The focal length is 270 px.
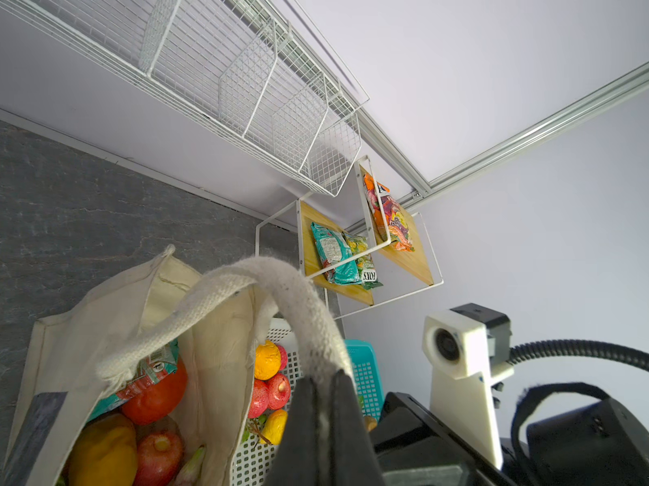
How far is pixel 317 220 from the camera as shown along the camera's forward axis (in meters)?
0.704

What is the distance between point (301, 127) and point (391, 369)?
708 millimetres

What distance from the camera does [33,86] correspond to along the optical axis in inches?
16.00

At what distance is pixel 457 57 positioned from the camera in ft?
1.688

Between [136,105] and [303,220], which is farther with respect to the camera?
[303,220]

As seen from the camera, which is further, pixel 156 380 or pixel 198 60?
pixel 198 60

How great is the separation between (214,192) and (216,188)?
1.3 cm

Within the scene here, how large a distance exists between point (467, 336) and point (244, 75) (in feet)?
1.612

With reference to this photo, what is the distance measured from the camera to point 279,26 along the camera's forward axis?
0.382 m

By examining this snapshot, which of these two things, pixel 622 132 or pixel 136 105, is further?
pixel 622 132

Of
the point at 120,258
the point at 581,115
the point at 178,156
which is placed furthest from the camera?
the point at 581,115

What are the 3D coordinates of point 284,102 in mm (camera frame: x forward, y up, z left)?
(523, 255, 78)

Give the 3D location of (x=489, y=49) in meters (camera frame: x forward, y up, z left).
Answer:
(0.514, 0.340, -0.308)

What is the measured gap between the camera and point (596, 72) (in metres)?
0.618

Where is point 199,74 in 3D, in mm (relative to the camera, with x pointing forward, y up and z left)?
(450, 265, 210)

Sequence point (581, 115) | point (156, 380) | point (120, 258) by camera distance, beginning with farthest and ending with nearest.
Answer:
point (581, 115) > point (120, 258) > point (156, 380)

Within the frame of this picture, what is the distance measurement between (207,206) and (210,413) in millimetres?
440

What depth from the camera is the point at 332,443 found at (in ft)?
0.230

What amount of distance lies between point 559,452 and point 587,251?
64.8cm

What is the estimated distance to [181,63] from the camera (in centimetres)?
43.1

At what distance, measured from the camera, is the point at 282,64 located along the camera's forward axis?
44.8cm

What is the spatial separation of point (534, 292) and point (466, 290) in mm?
151

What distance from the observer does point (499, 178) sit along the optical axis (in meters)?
0.786
